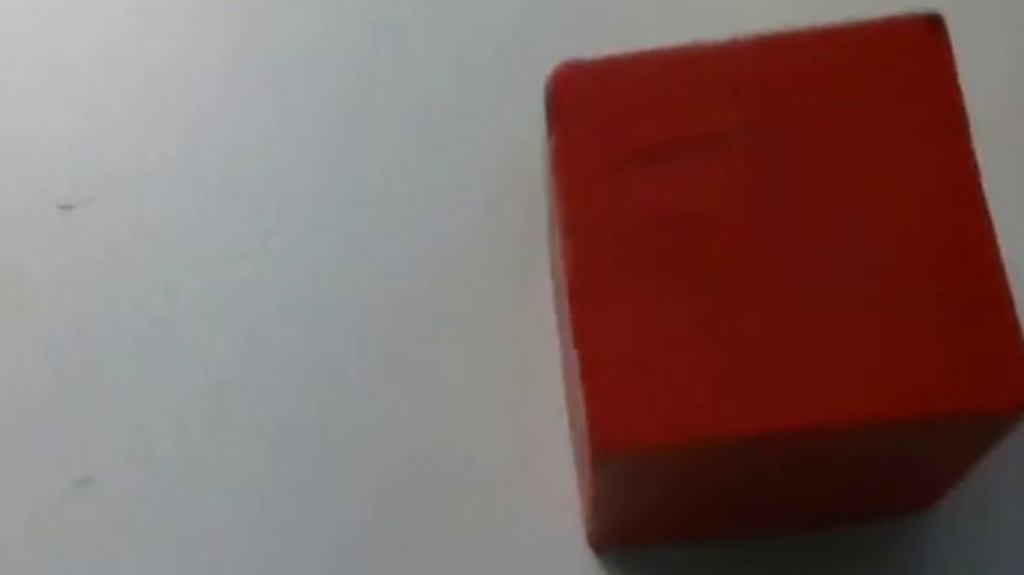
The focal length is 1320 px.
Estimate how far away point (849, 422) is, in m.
0.143
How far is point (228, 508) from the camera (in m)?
0.201
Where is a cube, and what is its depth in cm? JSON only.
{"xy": [773, 278], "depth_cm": 14.9}
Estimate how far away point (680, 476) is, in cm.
15.7
